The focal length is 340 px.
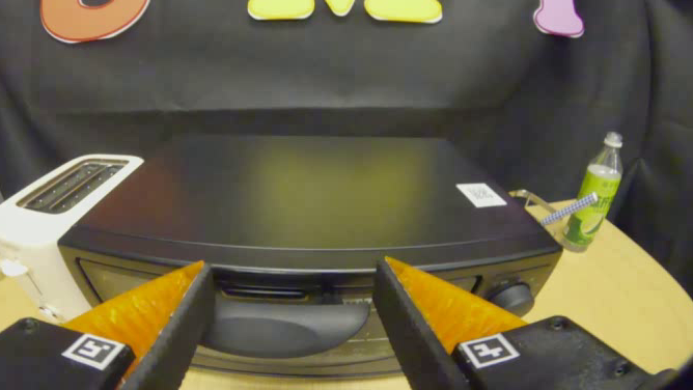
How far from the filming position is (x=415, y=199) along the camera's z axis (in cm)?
24.3

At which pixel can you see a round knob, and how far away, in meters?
(514, 295), 0.187 meters

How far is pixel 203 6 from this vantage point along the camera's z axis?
17.16 inches

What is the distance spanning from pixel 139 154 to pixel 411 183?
1.606 ft

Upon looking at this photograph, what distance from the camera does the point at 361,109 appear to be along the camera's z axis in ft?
1.750

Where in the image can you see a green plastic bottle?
[594,195]

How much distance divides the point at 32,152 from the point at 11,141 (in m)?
0.075

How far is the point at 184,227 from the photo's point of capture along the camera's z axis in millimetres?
192

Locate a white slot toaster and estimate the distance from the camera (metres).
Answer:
(55,221), 0.210 metres

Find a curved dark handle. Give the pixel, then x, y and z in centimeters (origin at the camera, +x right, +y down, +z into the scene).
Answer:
[283,324], at (-2.8, 7.3, 15.2)

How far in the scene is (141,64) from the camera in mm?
453

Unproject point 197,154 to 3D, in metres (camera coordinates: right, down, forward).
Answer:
(-0.142, -0.043, 0.303)

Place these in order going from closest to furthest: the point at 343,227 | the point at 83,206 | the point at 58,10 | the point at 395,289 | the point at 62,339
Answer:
the point at 62,339 → the point at 395,289 → the point at 343,227 → the point at 83,206 → the point at 58,10

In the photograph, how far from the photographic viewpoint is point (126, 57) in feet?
1.452

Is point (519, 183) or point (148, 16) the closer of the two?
point (148, 16)

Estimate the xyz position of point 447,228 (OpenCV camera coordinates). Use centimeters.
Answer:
(6.3, 2.5, 20.7)

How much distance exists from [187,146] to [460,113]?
0.453 meters

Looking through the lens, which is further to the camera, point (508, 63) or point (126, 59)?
point (508, 63)

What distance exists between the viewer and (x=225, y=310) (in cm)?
15.0

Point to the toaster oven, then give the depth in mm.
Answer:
(304, 205), 230 mm

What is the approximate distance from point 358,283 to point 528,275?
0.112m

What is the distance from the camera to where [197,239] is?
0.601 feet
